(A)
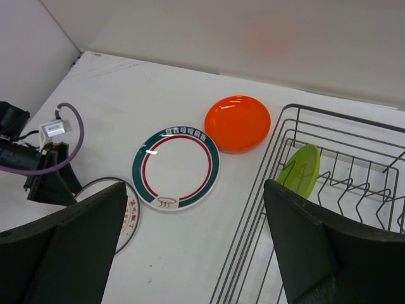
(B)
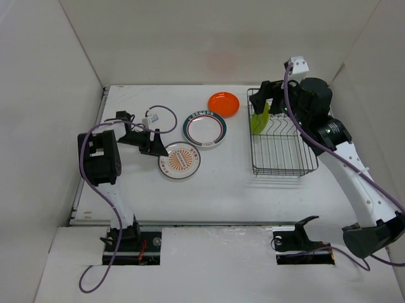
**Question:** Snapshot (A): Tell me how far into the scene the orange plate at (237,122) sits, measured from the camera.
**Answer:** It's 58.6 centimetres away.

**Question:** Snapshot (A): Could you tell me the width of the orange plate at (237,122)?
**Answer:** The orange plate at (237,122): about 15.0 centimetres.

